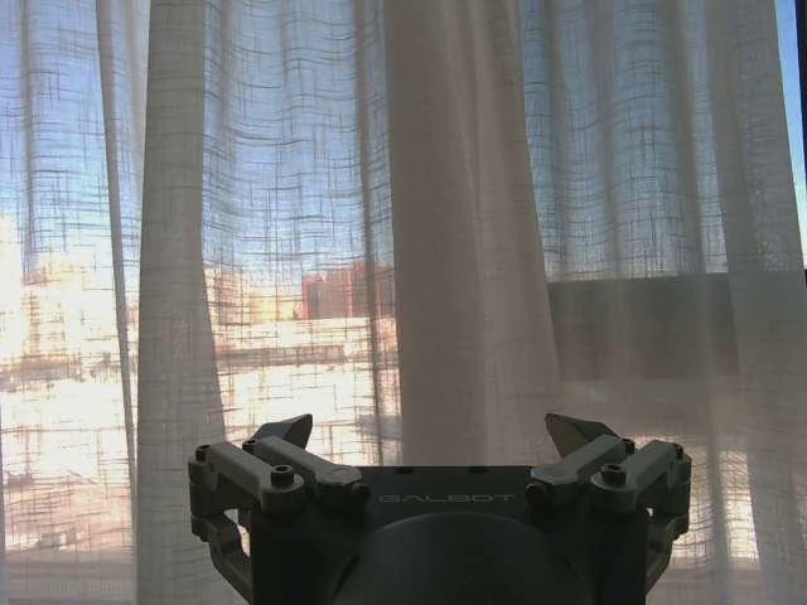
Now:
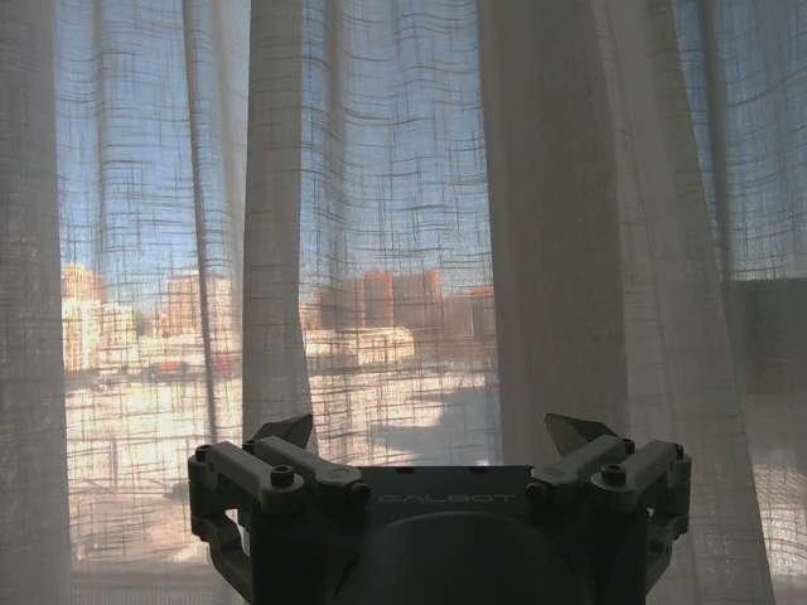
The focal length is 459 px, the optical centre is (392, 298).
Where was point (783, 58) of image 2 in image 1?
[607, 94]
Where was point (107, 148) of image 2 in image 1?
[35, 158]
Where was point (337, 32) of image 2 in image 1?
[230, 63]
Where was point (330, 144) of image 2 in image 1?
[217, 163]
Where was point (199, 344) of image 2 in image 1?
[116, 332]
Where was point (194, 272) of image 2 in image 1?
[112, 270]
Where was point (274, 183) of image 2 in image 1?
[167, 197]
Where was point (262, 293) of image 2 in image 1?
[157, 290]
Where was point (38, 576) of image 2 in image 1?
out of view
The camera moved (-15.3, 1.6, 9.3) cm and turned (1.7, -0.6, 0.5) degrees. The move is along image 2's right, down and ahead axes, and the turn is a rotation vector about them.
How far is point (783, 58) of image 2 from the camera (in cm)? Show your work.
Same point in image 1: (607, 94)
Lens distortion: small
With the camera's turn undone = (607, 94) rotated by (-1.7, 0.6, -0.5) degrees = (608, 107)
Parallax in x = 608 - 783 = -175 px
Pixels from centre = 608 - 392 = 216 px
Depth = (focal length * move right - pixels from centre * move ahead) / parallax = (459 * (-15.3) - 216 * 9.3) / (-175) = (-7022.7 - 2008.8) / (-175) = -9031.5 / (-175) = 51.6 cm
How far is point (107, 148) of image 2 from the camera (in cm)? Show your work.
Same point in image 1: (35, 158)
Lens distortion: small
With the camera's turn undone = (35, 158) rotated by (-1.7, 0.6, -0.5) degrees = (44, 177)
Parallax in x = 44 - 107 = -63 px
Pixels from centre = 44 - 392 = -348 px
Depth = (focal length * move right - pixels from centre * move ahead) / parallax = (459 * (-15.3) - (-348) * 9.3) / (-63) = (-7022.7 - (-3236.4)) / (-63) = -3786.3 / (-63) = 60.1 cm
